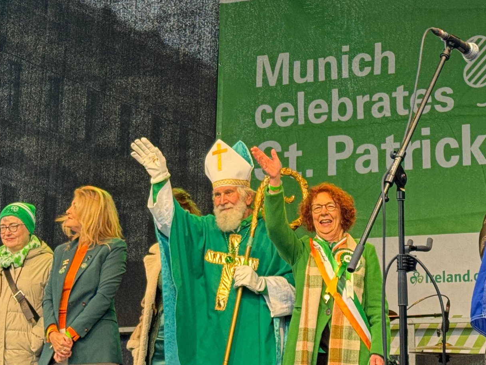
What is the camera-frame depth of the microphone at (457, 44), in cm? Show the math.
Edges: (432, 27), (474, 59)
Physical size across the line of sight ≈ 20.3 cm
Apparent size = √((474 - 432)² + (59 - 27)²) = 53 px
Focal length ≈ 990 px
Distance from the camera = focal length × physical size / apparent size = 990 × 20.3 / 53 = 379.2 cm
